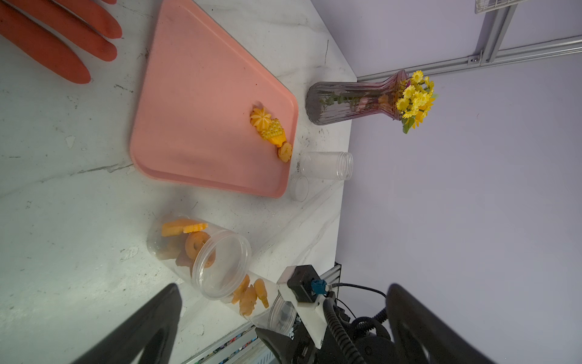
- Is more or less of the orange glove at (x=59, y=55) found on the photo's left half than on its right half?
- More
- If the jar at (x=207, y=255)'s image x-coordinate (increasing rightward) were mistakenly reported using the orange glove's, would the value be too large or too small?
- Too small
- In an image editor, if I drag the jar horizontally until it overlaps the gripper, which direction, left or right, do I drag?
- Right
